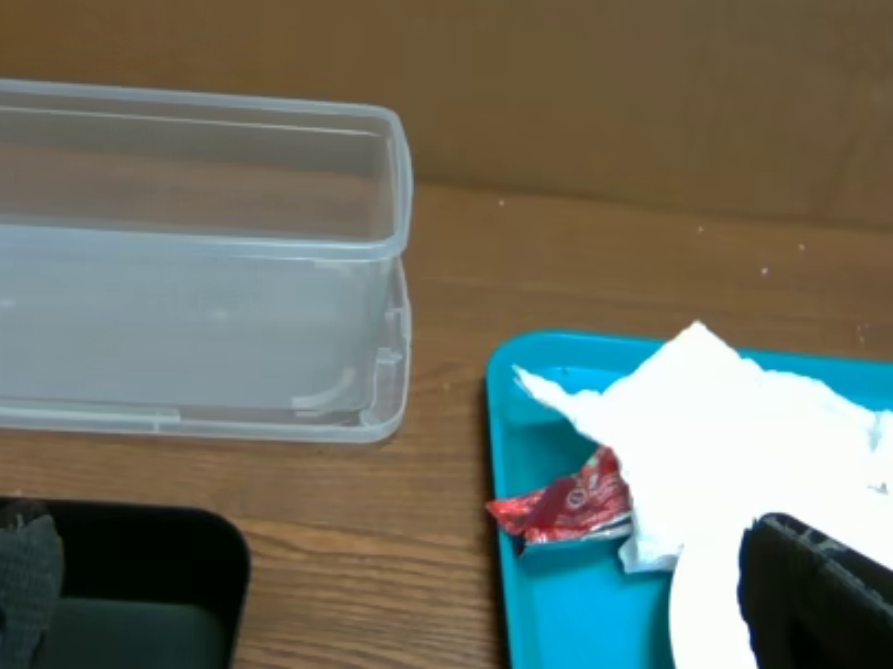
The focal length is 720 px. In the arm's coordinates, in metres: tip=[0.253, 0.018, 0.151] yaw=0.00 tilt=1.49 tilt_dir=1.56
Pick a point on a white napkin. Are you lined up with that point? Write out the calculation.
White napkin: at (733, 436)
Spot straight below the gripper: below the image
Error right in the image ≈ 0.168 m
Error up in the image ≈ 0.186 m
Image right, in the arm's axes = (cos(yaw), sin(yaw)) = (cos(0.00), sin(0.00)) = (1.000, 0.000)
Image up, in the arm's axes = (-sin(yaw), cos(yaw)) = (0.000, 1.000)
Move = error right × image right + error up × image up = 0.168 × (1.000, 0.000) + 0.186 × (0.000, 1.000) = (0.168, 0.186) m
Goal = tip + move = (0.253, 0.018) + (0.168, 0.186) = (0.421, 0.204) m
Distance to move = √(0.168² + 0.186²) = 0.251 m
Lined up (within 0.02 m)? 0.251 ≥ 0.02, so no
